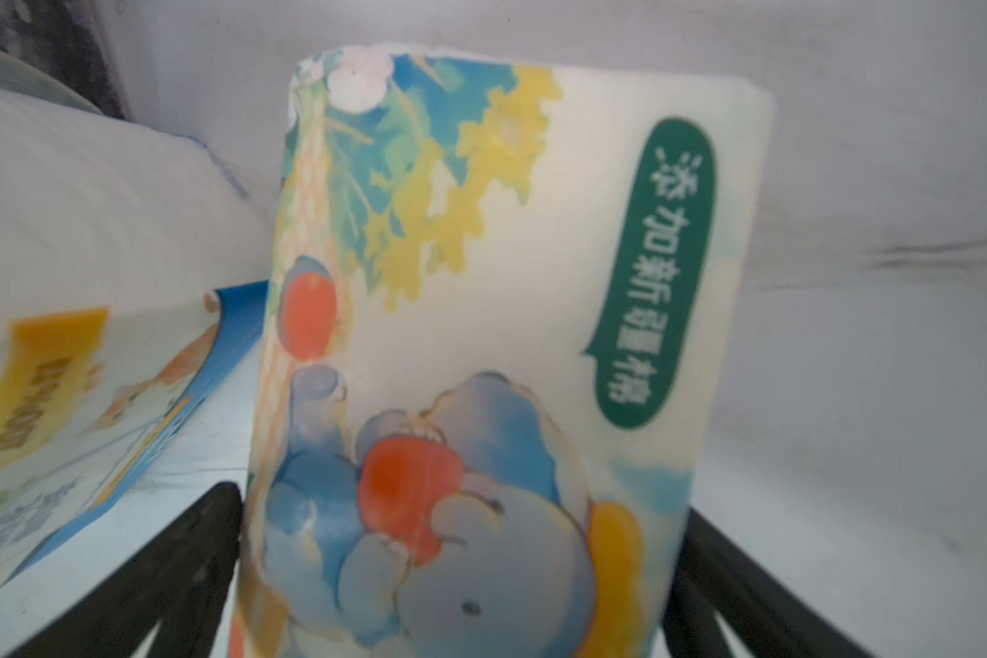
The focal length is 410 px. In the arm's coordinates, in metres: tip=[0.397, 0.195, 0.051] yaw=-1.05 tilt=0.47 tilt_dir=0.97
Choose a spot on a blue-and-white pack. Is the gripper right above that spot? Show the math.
Blue-and-white pack: at (23, 371)
Going straight down, the gripper lands at: (439, 510)
Gap right in the picture ≈ -0.058 m
Gap up in the picture ≈ 0.037 m
Picture right, in the arm's axes = (cos(yaw), sin(yaw)) = (cos(-1.05), sin(-1.05)) = (0.498, -0.867)
Picture up, in the arm's axes = (-sin(yaw), cos(yaw)) = (0.867, 0.498)
Move = gap right * picture right + gap up * picture up = -0.058 * (0.498, -0.867) + 0.037 * (0.867, 0.498) = (0.003, 0.069) m
Target = tip + move = (0.397, 0.195) + (0.003, 0.069) = (0.400, 0.264) m
Length of the move = sqrt(0.003^2 + 0.069^2) = 0.069 m
Lined up (within 0.02 m)? 0.069 >= 0.02, so no
